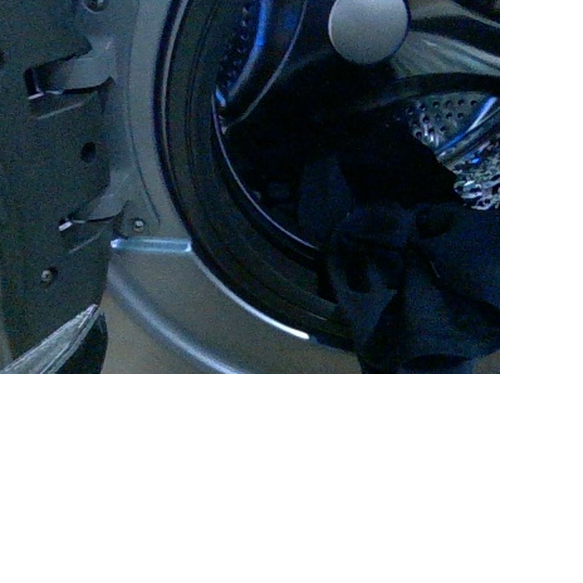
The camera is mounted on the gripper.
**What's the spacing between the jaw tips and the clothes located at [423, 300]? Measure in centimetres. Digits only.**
30.7

